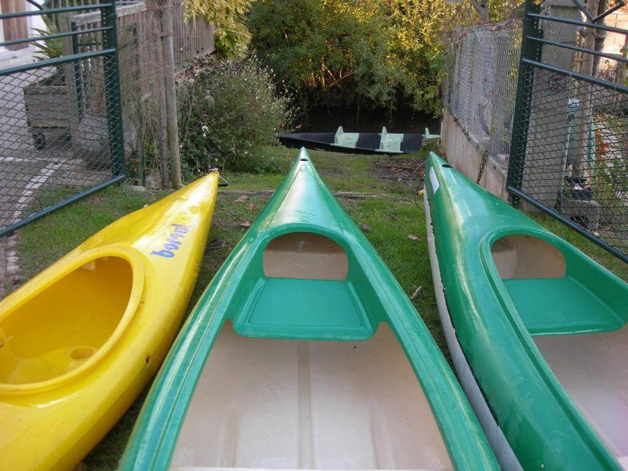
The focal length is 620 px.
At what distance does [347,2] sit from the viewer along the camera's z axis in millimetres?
19891

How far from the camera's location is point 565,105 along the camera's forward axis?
16.2 ft

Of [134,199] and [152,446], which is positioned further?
[134,199]

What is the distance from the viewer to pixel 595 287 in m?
3.37

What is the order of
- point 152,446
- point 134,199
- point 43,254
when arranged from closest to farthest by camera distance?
1. point 152,446
2. point 43,254
3. point 134,199

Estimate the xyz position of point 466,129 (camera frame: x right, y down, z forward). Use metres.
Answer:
(2.03, -1.41, 8.18)

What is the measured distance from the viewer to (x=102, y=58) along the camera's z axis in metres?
5.50

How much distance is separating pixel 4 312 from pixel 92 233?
189 cm

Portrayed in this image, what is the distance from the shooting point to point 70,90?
19.5 ft

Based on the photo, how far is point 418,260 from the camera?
4.54 m

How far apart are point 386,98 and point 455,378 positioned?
18663 mm

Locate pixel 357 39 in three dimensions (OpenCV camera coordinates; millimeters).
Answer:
(1390, -6310, 19828)

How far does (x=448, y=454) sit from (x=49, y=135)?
19.4 ft

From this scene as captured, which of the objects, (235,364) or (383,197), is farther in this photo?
(383,197)

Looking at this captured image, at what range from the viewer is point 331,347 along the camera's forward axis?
3422mm

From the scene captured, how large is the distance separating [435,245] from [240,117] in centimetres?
478

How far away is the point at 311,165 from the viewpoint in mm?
4992

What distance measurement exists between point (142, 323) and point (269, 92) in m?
6.82

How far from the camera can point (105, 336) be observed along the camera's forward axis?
10.8ft

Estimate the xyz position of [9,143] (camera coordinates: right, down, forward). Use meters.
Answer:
(-3.14, -0.95, 6.34)

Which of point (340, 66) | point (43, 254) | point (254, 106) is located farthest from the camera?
point (340, 66)

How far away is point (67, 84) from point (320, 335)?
4.24 m

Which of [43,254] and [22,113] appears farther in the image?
[22,113]
